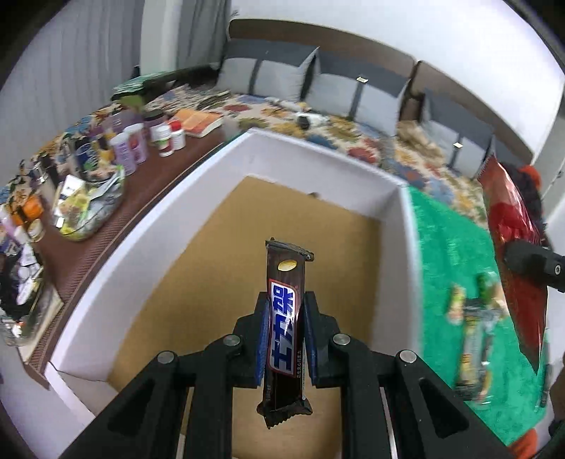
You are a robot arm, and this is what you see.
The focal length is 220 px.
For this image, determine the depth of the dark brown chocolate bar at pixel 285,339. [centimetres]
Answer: 10 cm
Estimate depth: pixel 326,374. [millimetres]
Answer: 66 mm
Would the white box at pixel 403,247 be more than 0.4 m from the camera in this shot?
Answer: Nope
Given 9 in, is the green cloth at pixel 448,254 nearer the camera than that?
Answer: Nope
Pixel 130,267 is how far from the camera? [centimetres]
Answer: 19 cm
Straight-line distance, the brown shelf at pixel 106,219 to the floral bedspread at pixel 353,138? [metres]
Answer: 1.00 m
